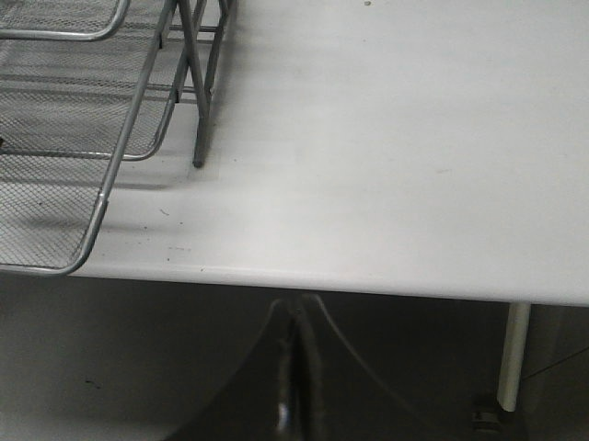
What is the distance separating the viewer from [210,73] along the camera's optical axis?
49.4 cm

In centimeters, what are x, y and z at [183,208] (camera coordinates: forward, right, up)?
(42.7, -10.2, 0.2)

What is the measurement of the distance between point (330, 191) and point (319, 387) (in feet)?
1.203

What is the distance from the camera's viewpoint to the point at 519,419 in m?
0.879

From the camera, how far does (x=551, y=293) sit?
15.04 inches

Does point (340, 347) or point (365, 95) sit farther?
point (365, 95)

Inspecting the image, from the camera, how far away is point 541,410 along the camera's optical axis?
859 millimetres

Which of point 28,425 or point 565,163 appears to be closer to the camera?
point 565,163

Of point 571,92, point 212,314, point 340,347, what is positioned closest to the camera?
point 340,347

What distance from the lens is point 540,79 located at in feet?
1.681

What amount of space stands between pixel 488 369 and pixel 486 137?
65.5 cm

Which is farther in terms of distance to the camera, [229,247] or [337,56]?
[337,56]

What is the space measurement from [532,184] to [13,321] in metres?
1.038

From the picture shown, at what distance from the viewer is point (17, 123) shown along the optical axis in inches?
18.46

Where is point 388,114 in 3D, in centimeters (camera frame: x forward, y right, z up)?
(48.7, 10.4, 10.3)

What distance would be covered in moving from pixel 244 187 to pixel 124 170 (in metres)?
0.121

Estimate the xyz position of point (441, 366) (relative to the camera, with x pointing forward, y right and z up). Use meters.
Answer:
(0.941, 0.309, -0.323)

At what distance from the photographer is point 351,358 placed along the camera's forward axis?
0.083 m

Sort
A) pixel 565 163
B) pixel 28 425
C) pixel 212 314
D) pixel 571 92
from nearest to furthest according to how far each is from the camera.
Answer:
pixel 565 163 → pixel 571 92 → pixel 212 314 → pixel 28 425

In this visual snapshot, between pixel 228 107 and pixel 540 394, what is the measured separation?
30.69 inches

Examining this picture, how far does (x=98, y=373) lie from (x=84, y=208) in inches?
27.79

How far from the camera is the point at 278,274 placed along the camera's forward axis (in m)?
0.393

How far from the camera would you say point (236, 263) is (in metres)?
0.398
